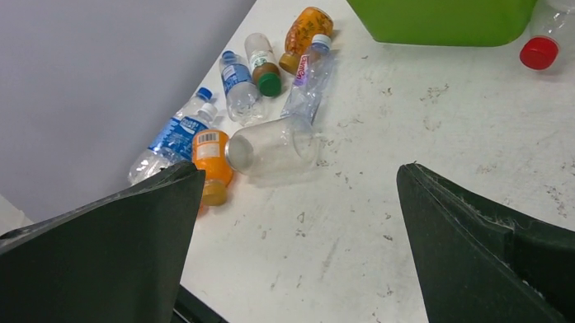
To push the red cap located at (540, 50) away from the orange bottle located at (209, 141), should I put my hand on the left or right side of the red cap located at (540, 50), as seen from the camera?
left
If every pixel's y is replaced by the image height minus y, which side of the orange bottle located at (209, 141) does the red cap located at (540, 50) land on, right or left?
right
